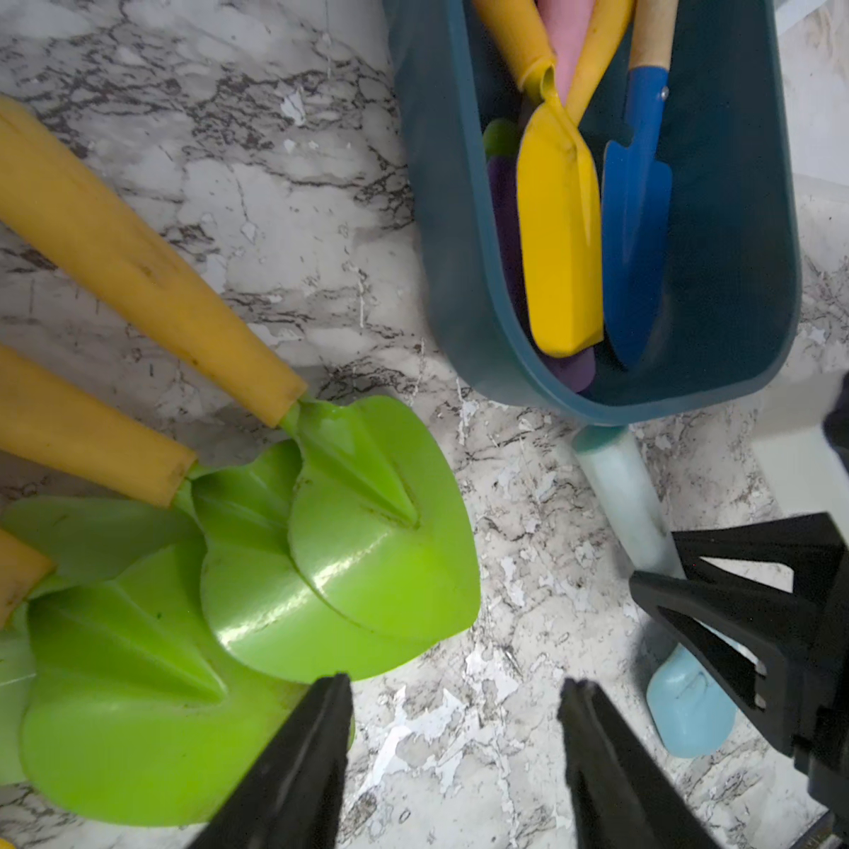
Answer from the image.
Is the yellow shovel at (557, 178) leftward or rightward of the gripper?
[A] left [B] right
B

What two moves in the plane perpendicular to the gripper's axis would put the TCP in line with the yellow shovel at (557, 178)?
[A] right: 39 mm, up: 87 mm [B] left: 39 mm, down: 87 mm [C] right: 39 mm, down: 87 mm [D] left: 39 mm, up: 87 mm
A

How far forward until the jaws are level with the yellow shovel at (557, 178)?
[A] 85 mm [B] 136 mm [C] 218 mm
B

